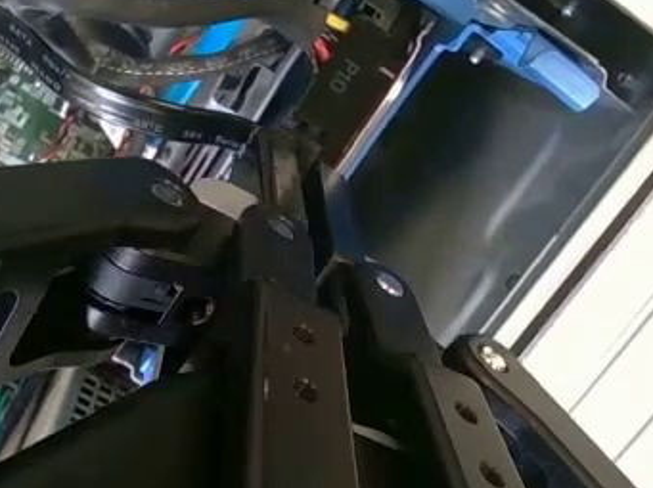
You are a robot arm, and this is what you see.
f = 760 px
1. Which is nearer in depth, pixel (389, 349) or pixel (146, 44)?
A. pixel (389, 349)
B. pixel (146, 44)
A
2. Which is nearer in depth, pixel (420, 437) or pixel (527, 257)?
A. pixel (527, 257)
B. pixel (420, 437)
B
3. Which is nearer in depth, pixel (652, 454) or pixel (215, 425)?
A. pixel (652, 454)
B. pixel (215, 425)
B
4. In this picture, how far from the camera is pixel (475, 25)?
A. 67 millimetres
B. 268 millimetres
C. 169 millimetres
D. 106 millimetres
C
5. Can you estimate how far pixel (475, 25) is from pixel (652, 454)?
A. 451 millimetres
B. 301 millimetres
B
